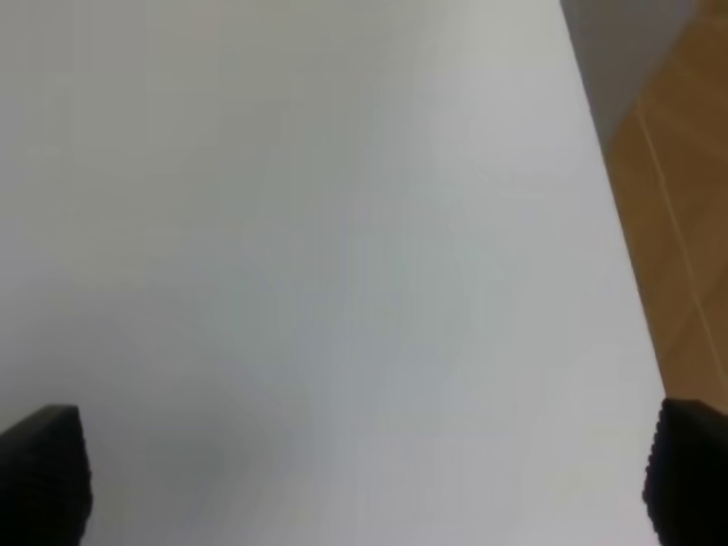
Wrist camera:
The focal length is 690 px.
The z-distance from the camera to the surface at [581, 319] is 374 mm.
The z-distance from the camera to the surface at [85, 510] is 121 mm.
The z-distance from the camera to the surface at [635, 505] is 340 mm.
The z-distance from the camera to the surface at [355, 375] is 354 mm.
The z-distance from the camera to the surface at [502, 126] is 420 mm.
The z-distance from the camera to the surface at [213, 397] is 345 mm.
